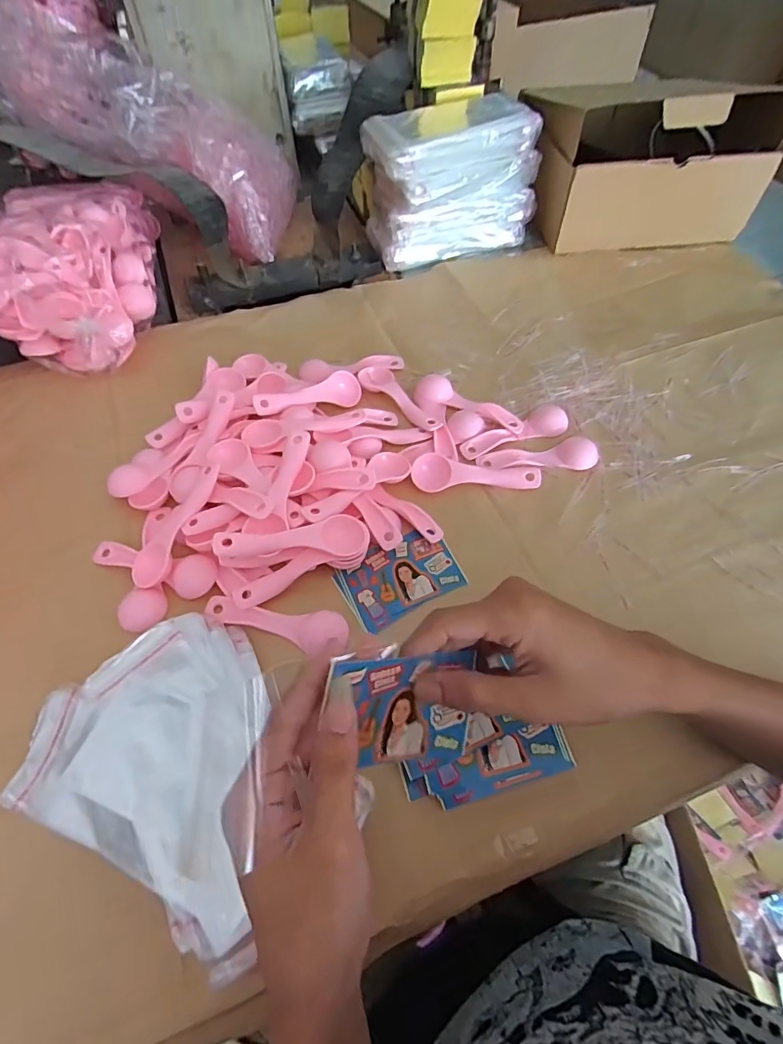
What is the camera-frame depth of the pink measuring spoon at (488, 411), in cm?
47.5
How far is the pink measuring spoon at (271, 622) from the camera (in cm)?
37.1
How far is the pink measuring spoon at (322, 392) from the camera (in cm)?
47.6
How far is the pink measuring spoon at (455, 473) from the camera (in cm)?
43.4
